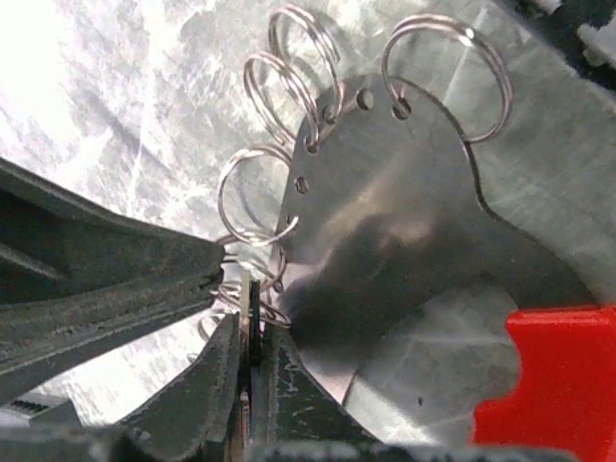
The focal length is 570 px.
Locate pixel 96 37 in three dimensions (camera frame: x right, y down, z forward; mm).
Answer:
(-67, -61, 180)

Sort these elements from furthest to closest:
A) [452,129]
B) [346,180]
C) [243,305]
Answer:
[243,305] → [346,180] → [452,129]

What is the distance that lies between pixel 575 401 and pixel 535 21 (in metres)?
0.06

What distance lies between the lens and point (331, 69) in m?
0.12

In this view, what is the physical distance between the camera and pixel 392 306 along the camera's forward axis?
0.407 ft

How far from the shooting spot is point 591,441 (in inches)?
3.78

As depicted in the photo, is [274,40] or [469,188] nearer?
[469,188]

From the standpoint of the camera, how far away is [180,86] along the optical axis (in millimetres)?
156

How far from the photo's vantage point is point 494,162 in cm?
10.0

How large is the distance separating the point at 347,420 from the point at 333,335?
0.06 m

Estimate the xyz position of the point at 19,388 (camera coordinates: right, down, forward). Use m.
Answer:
(-0.062, 0.034, 0.117)

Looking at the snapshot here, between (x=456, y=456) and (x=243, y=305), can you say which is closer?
(x=456, y=456)

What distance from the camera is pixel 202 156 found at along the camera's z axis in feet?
0.52

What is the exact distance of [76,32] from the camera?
0.19 m

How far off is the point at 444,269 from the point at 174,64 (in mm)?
92

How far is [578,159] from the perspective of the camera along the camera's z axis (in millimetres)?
91

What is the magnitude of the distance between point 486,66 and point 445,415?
0.238 feet

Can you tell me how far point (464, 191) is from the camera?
10.5 cm

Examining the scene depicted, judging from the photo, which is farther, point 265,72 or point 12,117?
point 12,117

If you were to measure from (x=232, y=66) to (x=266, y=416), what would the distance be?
88 mm

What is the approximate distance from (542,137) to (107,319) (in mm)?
91

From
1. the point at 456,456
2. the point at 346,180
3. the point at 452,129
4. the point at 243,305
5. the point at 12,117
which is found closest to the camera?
the point at 456,456

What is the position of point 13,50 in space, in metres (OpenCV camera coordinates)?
(-0.118, -0.072, 0.227)
